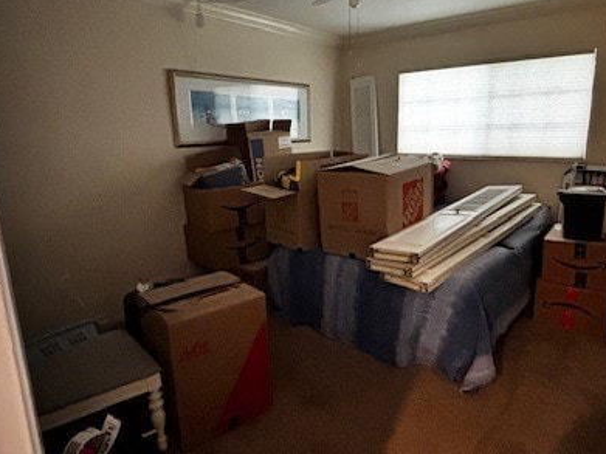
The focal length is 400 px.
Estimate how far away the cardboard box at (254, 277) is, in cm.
296.9
